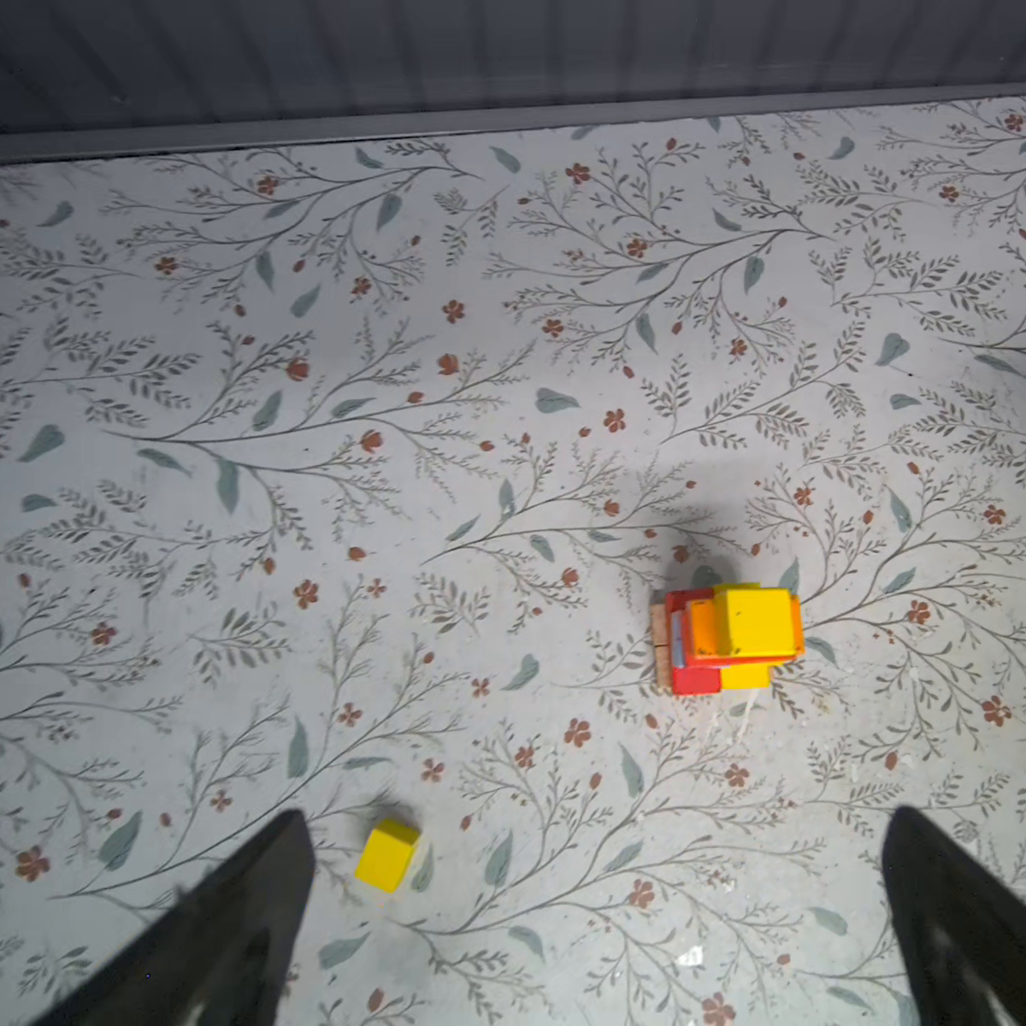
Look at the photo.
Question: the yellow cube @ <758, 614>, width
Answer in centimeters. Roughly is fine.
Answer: 4 centimetres

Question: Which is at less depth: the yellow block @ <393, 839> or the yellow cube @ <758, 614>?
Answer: the yellow cube

